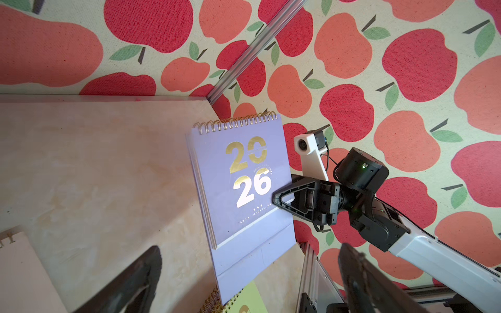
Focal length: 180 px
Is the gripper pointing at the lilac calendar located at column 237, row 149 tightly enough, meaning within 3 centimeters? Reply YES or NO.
YES

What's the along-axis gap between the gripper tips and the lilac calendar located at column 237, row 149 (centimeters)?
13.5 centimeters

